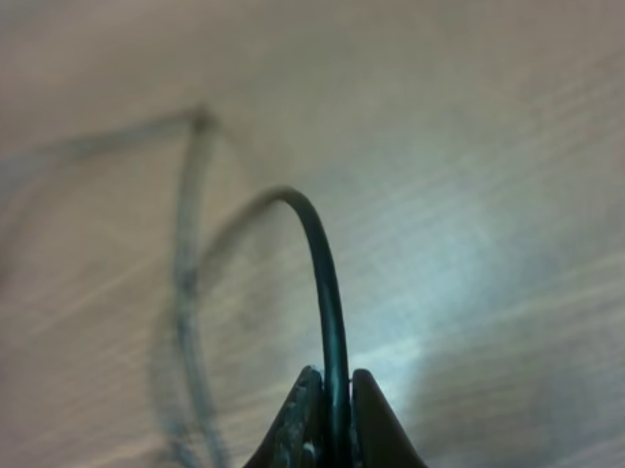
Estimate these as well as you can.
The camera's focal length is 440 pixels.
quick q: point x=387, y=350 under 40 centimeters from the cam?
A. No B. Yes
B
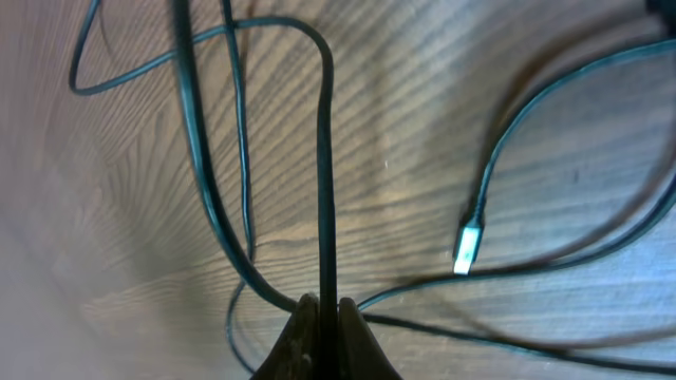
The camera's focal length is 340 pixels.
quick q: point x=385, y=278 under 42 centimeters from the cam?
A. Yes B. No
A
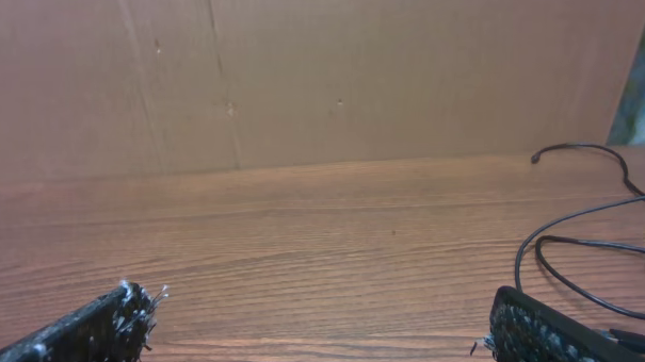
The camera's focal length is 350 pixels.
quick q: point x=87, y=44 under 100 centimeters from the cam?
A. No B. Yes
B
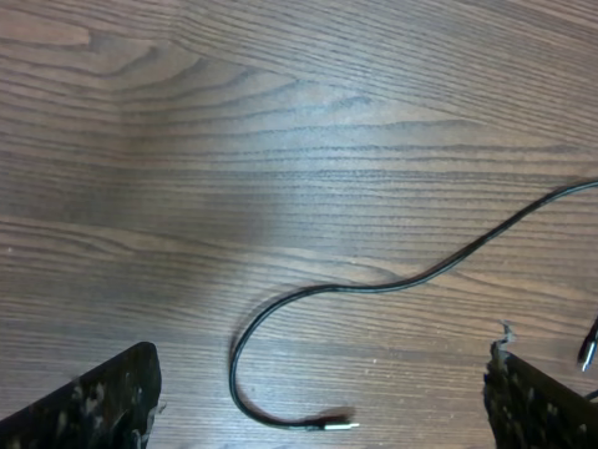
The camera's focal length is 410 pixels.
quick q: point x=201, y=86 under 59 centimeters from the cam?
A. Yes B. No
A
